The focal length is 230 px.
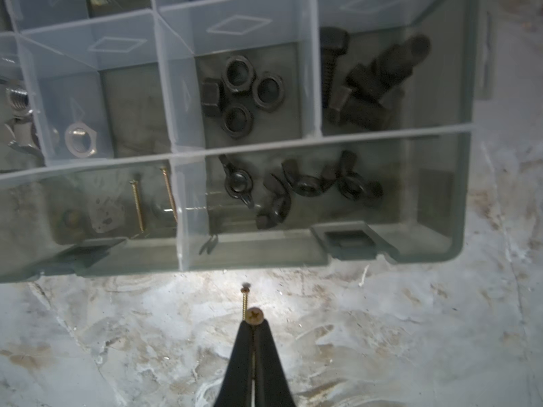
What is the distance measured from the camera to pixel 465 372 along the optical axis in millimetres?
200

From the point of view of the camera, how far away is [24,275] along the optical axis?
0.14 m

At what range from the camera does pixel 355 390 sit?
205mm

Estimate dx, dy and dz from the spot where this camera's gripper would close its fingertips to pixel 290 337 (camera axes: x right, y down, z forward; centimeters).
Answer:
(2.4, 5.7, 10.3)

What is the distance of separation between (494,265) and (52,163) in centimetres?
30.2

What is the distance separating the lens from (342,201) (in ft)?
0.57

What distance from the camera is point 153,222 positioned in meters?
0.18

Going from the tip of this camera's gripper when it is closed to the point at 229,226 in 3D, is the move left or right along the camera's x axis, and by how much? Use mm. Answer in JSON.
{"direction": "left", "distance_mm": 25}

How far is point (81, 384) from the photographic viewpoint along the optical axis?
211 millimetres

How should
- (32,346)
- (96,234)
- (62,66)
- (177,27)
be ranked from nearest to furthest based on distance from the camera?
(177,27), (62,66), (96,234), (32,346)

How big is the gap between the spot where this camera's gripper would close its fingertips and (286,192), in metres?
0.09

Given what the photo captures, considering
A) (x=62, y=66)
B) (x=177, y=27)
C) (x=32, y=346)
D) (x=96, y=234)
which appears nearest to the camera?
(x=177, y=27)

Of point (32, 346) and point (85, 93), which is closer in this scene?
point (85, 93)

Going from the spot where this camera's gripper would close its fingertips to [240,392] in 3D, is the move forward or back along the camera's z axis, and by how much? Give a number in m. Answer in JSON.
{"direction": "back", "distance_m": 0.034}

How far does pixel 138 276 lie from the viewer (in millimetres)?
190

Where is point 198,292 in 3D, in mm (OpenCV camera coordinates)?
(-63, 71, 191)

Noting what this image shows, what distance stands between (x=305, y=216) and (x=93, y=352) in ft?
0.76

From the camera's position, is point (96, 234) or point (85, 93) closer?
point (85, 93)

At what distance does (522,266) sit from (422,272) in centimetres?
6.9

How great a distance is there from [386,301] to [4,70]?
12.45 inches

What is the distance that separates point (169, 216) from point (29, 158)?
0.409ft

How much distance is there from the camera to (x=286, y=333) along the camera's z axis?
0.645 feet

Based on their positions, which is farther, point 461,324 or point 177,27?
point 461,324

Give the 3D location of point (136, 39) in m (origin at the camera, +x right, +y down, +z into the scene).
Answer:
(-0.077, -0.087, 0.123)

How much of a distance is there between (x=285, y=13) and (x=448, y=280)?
0.21 meters

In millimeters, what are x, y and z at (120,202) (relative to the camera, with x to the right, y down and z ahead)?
(-124, -1, 178)

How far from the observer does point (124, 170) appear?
0.17 metres
